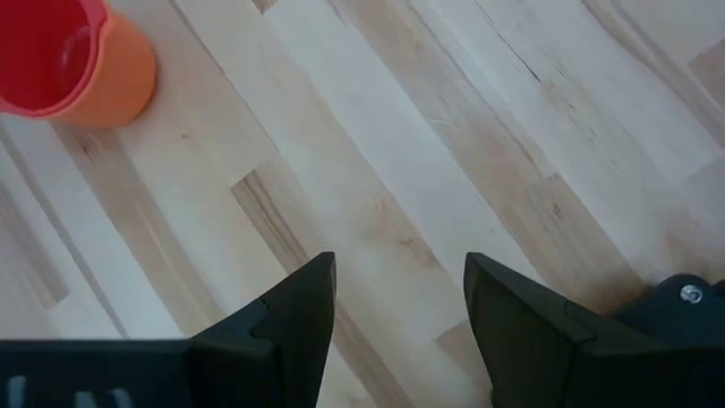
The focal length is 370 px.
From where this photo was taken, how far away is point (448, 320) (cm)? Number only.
22.6
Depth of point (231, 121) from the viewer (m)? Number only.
0.250
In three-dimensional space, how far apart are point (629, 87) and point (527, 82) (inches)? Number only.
2.2
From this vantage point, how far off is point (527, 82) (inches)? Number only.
8.5
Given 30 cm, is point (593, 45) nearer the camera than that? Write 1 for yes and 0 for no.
1
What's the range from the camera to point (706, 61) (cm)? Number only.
20.0
